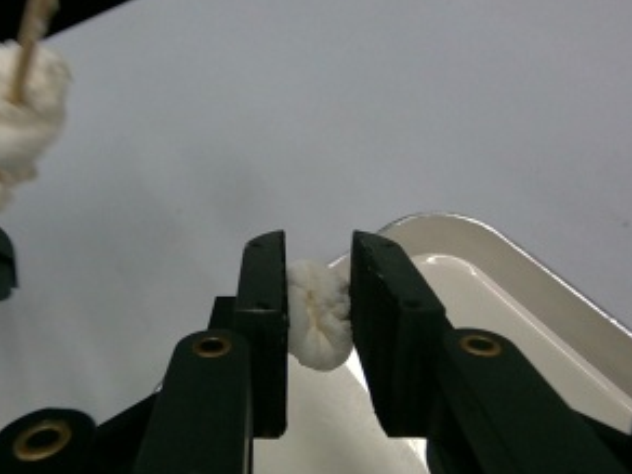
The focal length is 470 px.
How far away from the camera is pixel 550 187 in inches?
8.32

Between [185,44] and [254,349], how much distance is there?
0.313 m

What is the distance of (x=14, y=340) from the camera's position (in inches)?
7.86

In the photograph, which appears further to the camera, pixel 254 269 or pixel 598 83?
pixel 598 83

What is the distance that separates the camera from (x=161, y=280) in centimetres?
20.9

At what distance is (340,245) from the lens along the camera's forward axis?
8.17 inches

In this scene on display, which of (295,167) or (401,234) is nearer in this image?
(401,234)

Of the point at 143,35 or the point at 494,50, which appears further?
the point at 143,35

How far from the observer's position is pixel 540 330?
0.170m

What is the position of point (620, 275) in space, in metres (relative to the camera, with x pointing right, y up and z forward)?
(0.111, -0.014, 0.182)

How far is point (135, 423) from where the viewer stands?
6.1 centimetres

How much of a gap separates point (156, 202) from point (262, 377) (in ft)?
0.609

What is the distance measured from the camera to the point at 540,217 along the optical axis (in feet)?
0.664

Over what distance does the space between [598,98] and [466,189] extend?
87 millimetres

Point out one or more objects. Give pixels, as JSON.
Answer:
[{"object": "loaded skewer", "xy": [31, 22]}]

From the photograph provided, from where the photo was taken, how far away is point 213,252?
0.215 meters

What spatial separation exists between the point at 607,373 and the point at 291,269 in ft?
0.392

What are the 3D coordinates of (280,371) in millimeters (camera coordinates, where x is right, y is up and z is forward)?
(-6, -22, 75)
